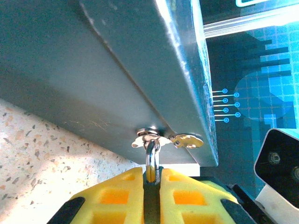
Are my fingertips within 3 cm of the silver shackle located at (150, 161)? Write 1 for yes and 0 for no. 1
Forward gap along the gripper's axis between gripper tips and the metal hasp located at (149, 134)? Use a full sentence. Measured along the approach axis, the fingertips are short of the metal hasp located at (149, 134) by 0.7 cm.
